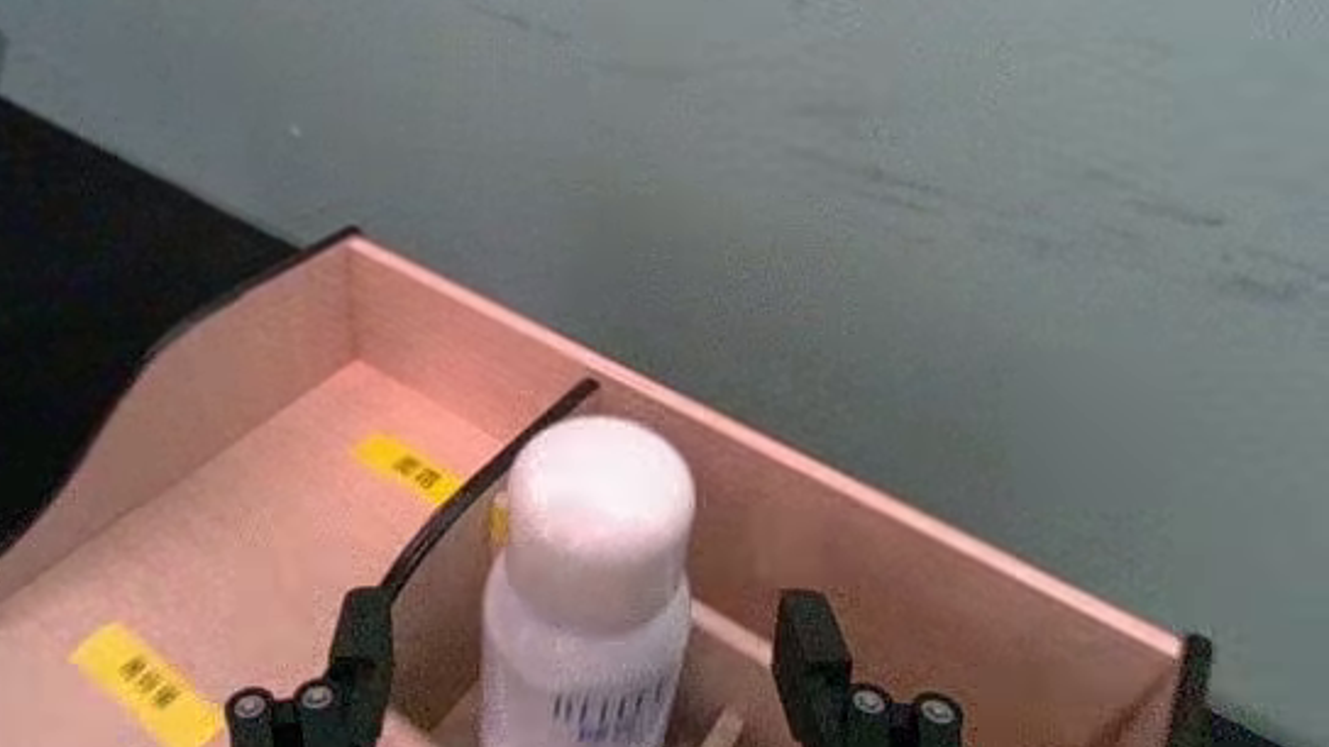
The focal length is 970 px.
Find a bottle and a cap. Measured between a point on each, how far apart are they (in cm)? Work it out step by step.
Bottle: pixel (587, 582), depth ≈ 17.3 cm
Cap: pixel (599, 484), depth ≈ 17.5 cm
Offset in the image plane ≈ 1.7 cm
Depth offset = 17.5 - 17.3 = 0.2 cm
Distance = √(offset in the image plane² + depth offset²) = √(1.7² + 0.2²) = 1.7 cm
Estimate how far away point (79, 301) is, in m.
0.53
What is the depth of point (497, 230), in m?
0.47
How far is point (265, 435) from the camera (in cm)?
33.4
